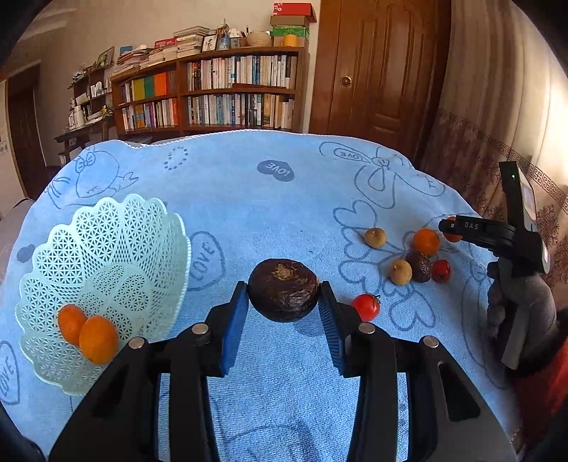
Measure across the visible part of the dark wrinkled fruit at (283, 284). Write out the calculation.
Real size ≈ 3.6 cm
Edge pixels: (279, 322), (286, 258)
Apparent size = √((286 − 279)² + (322 − 258)²) = 64 px
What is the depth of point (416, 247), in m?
0.253
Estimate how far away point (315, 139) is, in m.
0.491
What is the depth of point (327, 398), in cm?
12.9
